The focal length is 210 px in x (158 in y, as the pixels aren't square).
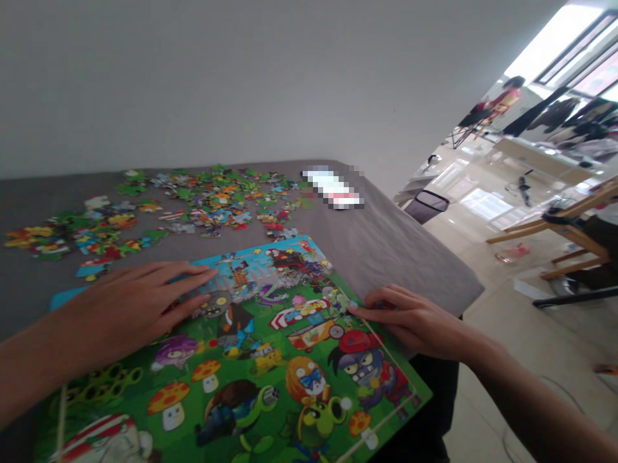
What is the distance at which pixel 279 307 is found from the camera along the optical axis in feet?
0.834

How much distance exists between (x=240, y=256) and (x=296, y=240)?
9.0 cm

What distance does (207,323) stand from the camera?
0.753ft

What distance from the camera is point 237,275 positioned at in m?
0.276

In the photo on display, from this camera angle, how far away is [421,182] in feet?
4.339

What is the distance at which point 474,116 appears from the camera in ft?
8.727

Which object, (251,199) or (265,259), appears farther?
(251,199)

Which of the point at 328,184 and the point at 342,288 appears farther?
the point at 328,184

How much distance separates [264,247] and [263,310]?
0.377ft

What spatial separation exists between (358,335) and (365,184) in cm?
40.2

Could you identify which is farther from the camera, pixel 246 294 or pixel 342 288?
pixel 342 288

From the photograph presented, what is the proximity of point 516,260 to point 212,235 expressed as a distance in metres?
1.810

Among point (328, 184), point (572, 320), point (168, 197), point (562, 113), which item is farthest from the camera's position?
point (562, 113)

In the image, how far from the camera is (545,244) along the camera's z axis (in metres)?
1.457

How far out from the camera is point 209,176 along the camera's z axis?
0.397 meters

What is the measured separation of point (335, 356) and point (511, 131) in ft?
16.685

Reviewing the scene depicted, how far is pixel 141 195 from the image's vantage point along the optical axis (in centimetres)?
33.6

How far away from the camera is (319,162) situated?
19.79 inches

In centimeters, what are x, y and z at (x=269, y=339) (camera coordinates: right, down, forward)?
(-4.2, 15.7, 22.9)

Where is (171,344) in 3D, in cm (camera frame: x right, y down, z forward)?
(-13.5, 14.9, 21.1)

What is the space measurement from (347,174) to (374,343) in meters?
0.445

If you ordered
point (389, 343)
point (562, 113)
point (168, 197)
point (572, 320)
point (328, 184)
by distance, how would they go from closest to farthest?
point (389, 343), point (168, 197), point (328, 184), point (572, 320), point (562, 113)

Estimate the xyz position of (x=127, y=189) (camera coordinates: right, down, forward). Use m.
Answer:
(-0.274, -0.086, 0.333)
